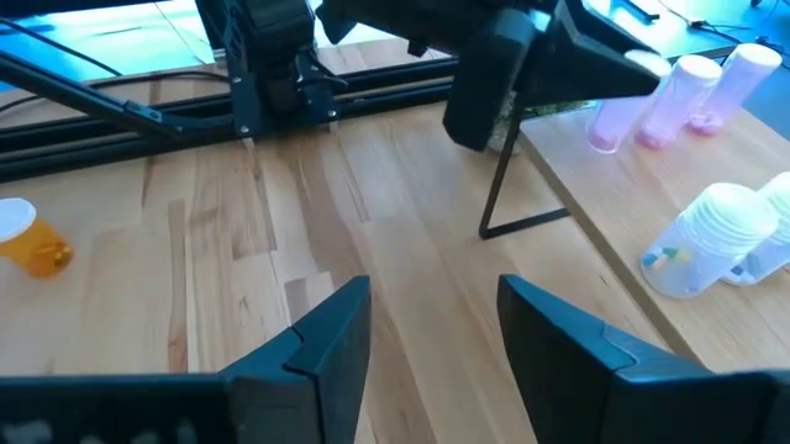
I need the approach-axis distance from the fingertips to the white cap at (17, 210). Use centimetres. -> 22.4 centimetres
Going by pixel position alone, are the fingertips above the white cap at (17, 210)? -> no
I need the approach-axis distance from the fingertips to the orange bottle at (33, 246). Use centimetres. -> 22.4 centimetres
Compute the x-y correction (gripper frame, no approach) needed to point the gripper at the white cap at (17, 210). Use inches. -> left: 13.4 inches and down: 2.1 inches
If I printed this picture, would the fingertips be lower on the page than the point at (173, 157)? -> yes
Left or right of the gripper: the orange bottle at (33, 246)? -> left
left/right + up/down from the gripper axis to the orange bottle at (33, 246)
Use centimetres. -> left: 33.7 centimetres and down: 8.6 centimetres
